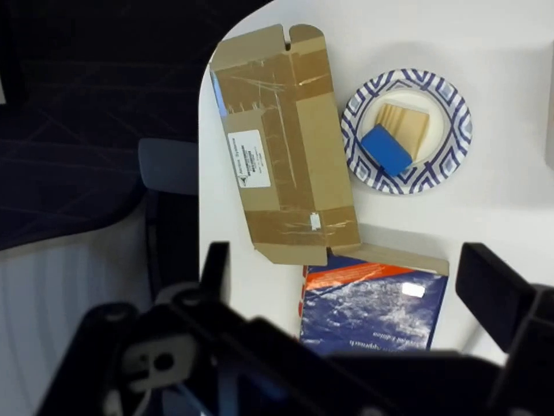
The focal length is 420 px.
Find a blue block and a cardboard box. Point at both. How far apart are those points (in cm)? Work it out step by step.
Blue block: pixel (386, 150), depth ≈ 52.0 cm
Cardboard box: pixel (289, 150), depth ≈ 52.0 cm
Gap in the image plane ≈ 12.0 cm
Depth gap = 52.0 − 52.0 = 0.0 cm
Distance = √(gap in the image plane² + depth gap²) = √(12.0² + 0.0²) = 12.0 cm
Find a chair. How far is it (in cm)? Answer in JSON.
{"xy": [23, 301], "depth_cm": 64.7}
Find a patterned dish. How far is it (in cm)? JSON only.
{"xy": [459, 125], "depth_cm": 49.0}
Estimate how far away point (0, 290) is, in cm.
61.3
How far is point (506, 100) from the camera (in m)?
0.493
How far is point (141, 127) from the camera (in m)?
1.452
